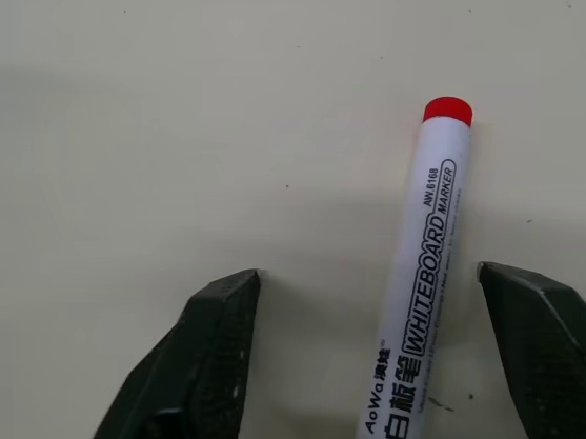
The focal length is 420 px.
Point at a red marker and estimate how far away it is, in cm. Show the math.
Position in the image: (417, 331)
Endpoints: (387, 289), (440, 300)
Span in pixels = √((440 - 387)² + (300 - 289)²) = 54 px
Actual span ≈ 1.3 cm
Distance from the camera = focal length × actual span / span in pixels = 420 × 1.3 / 54 = 10.1 cm
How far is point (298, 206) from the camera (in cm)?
11.5
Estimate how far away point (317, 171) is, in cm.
11.8
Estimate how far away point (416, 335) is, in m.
0.096
